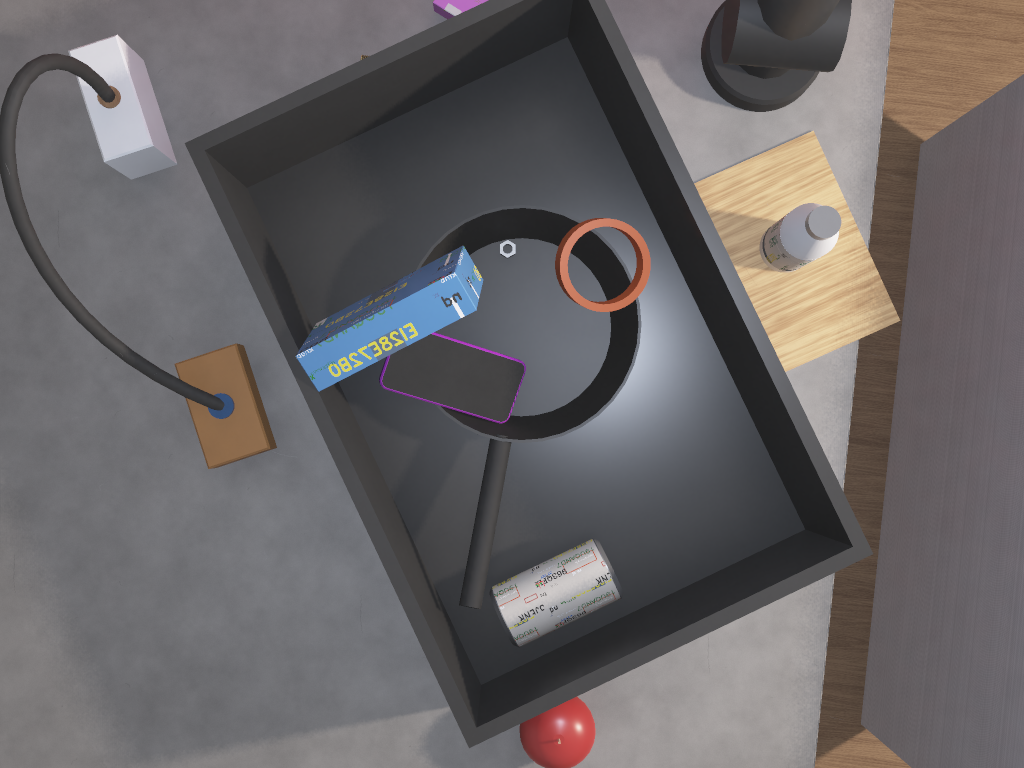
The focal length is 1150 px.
I'd like to know the distance between the phone seen at column 455, row 376 and the can seen at column 555, row 593. Give it in cm. Answer in JSON.
=> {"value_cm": 23.6}
Estimate the distance from the camera to the surface at column 167, row 569. Give it in cm. Answer in JSON.
=> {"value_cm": 119.6}
Work out how far the phone seen at column 455, row 376 is from the camera's viewpoint. Give it in cm. Answer in JSON.
=> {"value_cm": 114.8}
Is the camera more than 200 centimeters away from the pan seen at column 540, row 336? Answer in JSON.
=> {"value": false}
Measure how far the surface at column 765, row 597 and the pan seen at column 540, row 336 are from each other. Give it in cm. Answer in JSON.
=> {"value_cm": 35.4}
